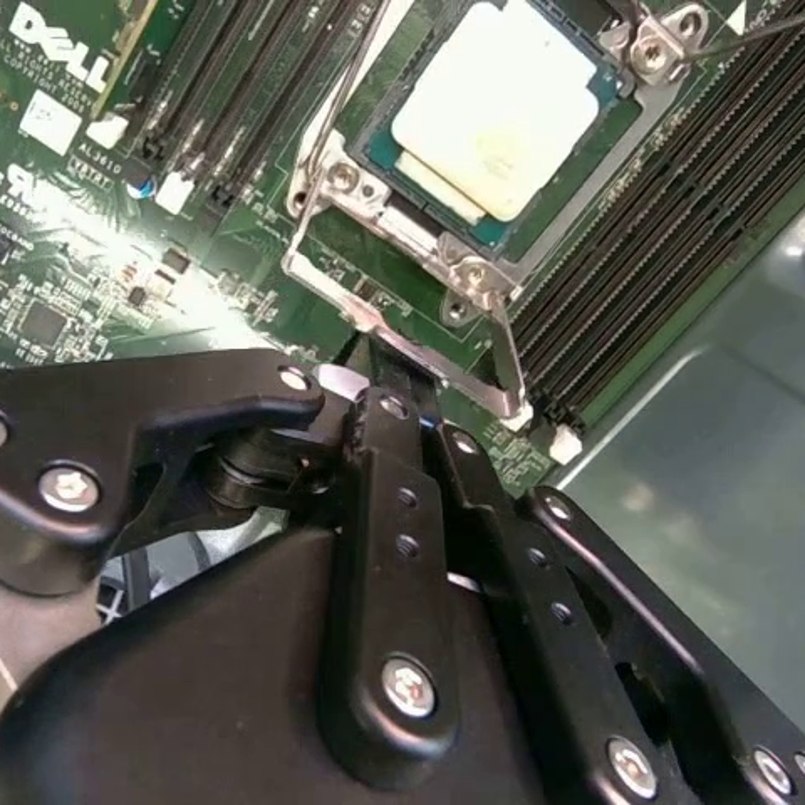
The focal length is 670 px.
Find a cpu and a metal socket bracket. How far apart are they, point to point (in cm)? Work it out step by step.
Cpu: at (503, 106), depth: about 17.0 cm
Metal socket bracket: at (420, 240), depth: about 18.7 cm
Gap in the image plane: about 3.7 cm
Depth gap = 18.7 - 17.0 = 1.7 cm
Distance = sqrt(gap in the image plane^2 + depth gap^2) = sqrt(3.7^2 + 1.7^2) = 4.1 cm
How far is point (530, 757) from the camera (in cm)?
7.1
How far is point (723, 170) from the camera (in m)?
0.185
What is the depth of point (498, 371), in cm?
20.0
